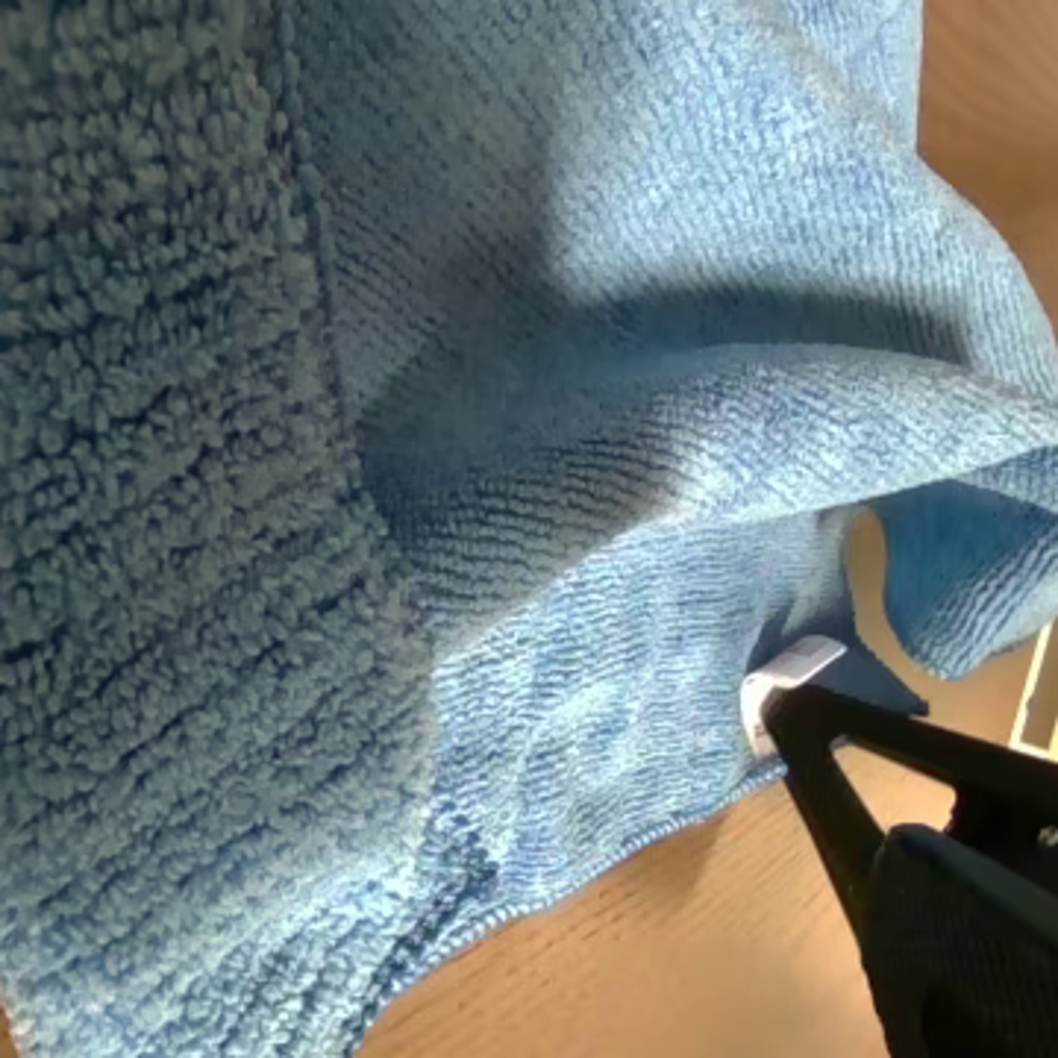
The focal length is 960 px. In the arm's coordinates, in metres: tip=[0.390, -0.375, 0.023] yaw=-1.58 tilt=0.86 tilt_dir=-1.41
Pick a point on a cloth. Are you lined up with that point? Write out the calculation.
Cloth: pixel (448, 312)
Spot straight below the gripper: (321, 819)
Error right in the picture ≈ 0.040 m
Error up in the picture ≈ 0.050 m
Picture right, in the arm's axes = (cos(yaw), sin(yaw)) = (cos(-1.58), sin(-1.58)) = (-0.009, -1.000)
Picture up, in the arm's axes = (-sin(yaw), cos(yaw)) = (1.000, -0.009)
Move = error right × picture right + error up × picture up = 0.040 × (-0.009, -1.000) + 0.050 × (1.000, -0.009) = (0.050, -0.040) m
Target = tip + move = (0.390, -0.375) + (0.050, -0.040) = (0.440, -0.415) m
Distance to move = √(0.050² + (-0.040)²) = 0.064 m
Lined up (within 0.02 m)? 0.064 ≥ 0.02, so no
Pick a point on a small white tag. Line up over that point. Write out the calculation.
Small white tag: pixel (812, 650)
Spot straight below the gripper: (321, 819)
Error right in the picture ≈ 0.178 m
Error up in the picture ≈ -0.044 m, ignoring height (the point only appears above the landing spot because of the viewpoint)
Picture right, in the arm's axes = (cos(yaw), sin(yaw)) = (cos(-1.58), sin(-1.58)) = (-0.009, -1.000)
Picture up, in the arm's axes = (-sin(yaw), cos(yaw)) = (1.000, -0.009)
Move = error right × picture right + error up × picture up = 0.178 × (-0.009, -1.000) + (-0.044) × (1.000, -0.009) = (-0.046, -0.178) m
Target = tip + move = (0.390, -0.375) + (-0.046, -0.178) = (0.344, -0.553) m
Distance to move = √((-0.046)² + (-0.178)²) = 0.184 m
Already lined up (within 0.02 m)? 0.184 ≥ 0.02, so no
